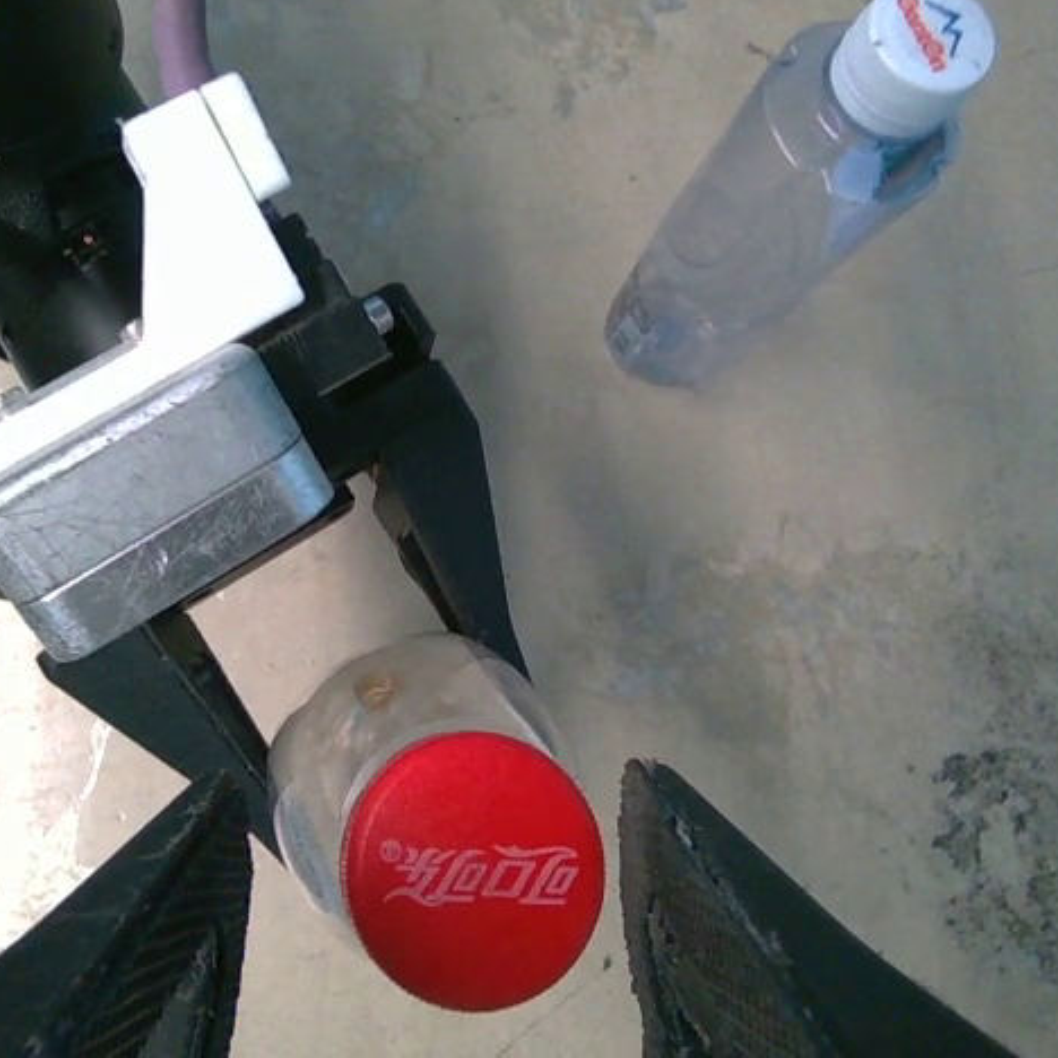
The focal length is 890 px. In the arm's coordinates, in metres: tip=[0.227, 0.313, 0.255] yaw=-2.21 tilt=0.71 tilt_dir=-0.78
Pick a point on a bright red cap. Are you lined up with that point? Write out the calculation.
Bright red cap: at (469, 871)
Going straight down, the gripper lands at: (433, 809)
Gap right in the picture ≈ 0.004 m
Gap up in the picture ≈ -0.007 m
Picture right, in the arm's axes = (cos(yaw), sin(yaw)) = (cos(-2.21), sin(-2.21)) = (-0.597, -0.803)
Picture up, in the arm's axes = (-sin(yaw), cos(yaw)) = (0.803, -0.597)
Move = gap right × picture right + gap up × picture up = 0.004 × (-0.597, -0.803) + (-0.007) × (0.803, -0.597) = (-0.008, 0.001) m
New position = tip + move = (0.227, 0.313) + (-0.008, 0.001) = (0.219, 0.314) m
Distance to move = √((-0.008)² + 0.001²) = 0.008 m
Lined up (within 0.02 m)? 0.008 < 0.02, so yes
